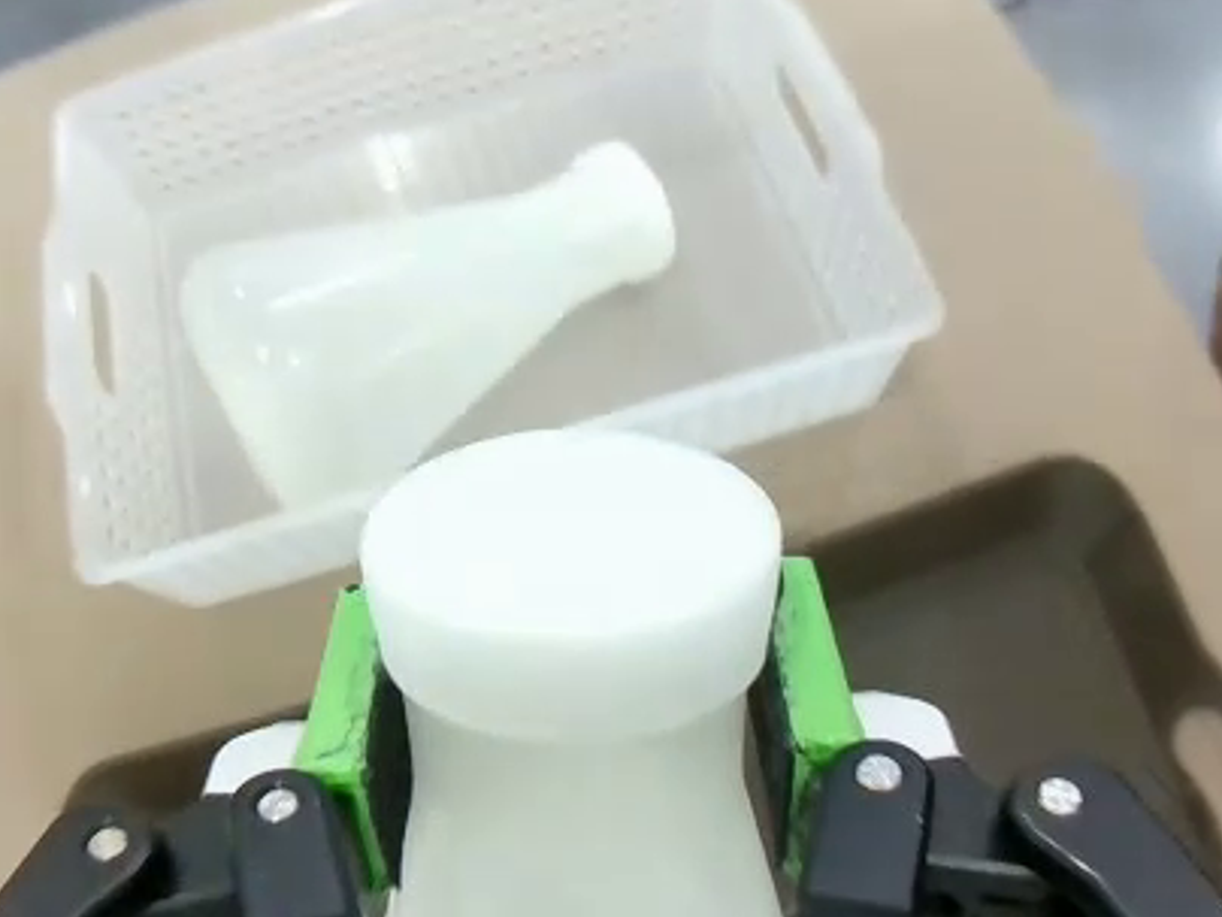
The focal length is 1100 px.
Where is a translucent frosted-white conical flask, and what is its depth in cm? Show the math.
Pixel: (415, 352)
Edge pixels: (216, 398), (648, 281)
Apparent size = sqrt((648 - 216)^2 + (398 - 281)^2) = 448 px
True size ≈ 18.6 cm
Depth = focal length * true size / apparent size = 1100 * 18.6 / 448 = 45.7 cm
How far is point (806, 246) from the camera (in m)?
0.449
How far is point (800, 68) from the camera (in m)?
0.409
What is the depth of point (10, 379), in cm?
53.5
